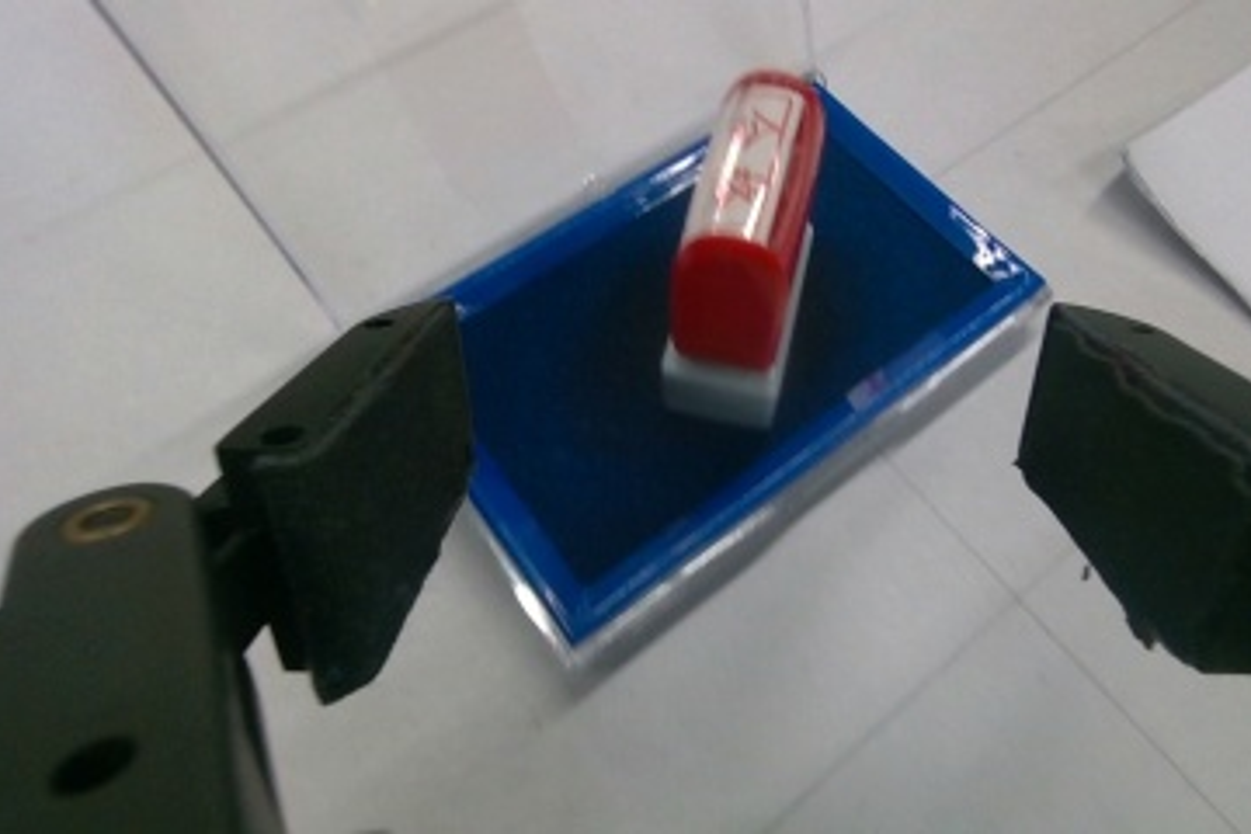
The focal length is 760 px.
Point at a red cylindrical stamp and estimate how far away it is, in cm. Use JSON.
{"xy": [755, 182], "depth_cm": 12.0}
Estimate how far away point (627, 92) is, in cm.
21.8
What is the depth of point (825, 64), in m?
0.22
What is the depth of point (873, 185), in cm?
18.7
